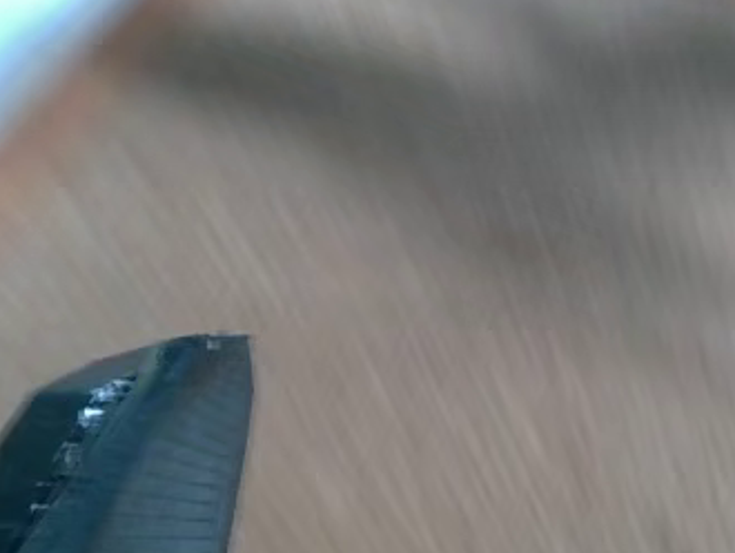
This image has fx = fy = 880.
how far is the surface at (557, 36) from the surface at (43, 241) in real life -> Estimated: 167 millimeters.
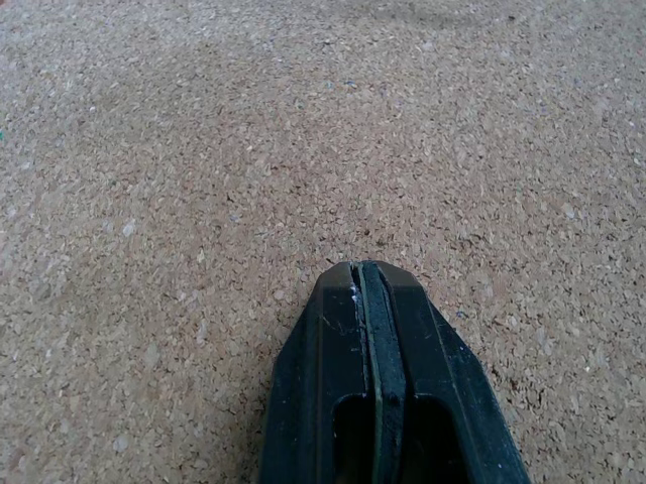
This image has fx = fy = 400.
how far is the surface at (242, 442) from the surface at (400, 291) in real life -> Estimated: 49 millimeters.
